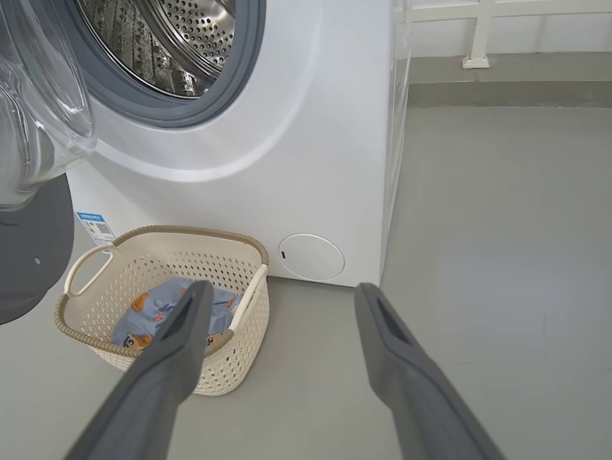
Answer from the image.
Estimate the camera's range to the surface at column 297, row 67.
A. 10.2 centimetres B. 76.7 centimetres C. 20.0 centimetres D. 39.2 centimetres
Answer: D
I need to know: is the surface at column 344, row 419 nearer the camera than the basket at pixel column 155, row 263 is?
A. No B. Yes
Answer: B
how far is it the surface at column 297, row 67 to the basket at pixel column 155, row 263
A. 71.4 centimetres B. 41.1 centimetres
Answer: B
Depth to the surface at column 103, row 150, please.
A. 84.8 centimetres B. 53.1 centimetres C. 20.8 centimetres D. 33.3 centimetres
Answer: B
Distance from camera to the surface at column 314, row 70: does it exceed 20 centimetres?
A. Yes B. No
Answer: A
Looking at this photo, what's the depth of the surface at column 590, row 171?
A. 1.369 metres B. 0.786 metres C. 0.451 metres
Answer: B
